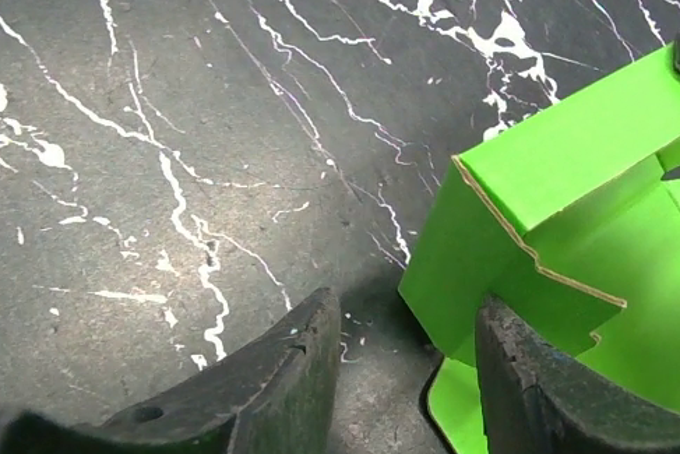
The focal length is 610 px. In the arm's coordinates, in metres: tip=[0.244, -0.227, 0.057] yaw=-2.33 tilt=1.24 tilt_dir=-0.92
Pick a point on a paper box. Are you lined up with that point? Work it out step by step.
Paper box: pixel (612, 250)
Spot straight below the gripper: (345, 332)
Gap right in the picture ≈ 0.104 m
Gap up in the picture ≈ 0.038 m
Picture right, in the arm's axes = (cos(yaw), sin(yaw)) = (cos(-2.33), sin(-2.33)) = (-0.688, -0.725)
Picture up, in the arm's axes = (-sin(yaw), cos(yaw)) = (0.725, -0.688)
Move = gap right × picture right + gap up × picture up = 0.104 × (-0.688, -0.725) + 0.038 × (0.725, -0.688) = (-0.044, -0.102) m
Target = tip + move = (0.244, -0.227) + (-0.044, -0.102) = (0.200, -0.329) m
Distance to move = √((-0.044)² + (-0.102)²) = 0.111 m
Lined up (within 0.02 m)? 0.111 ≥ 0.02, so no
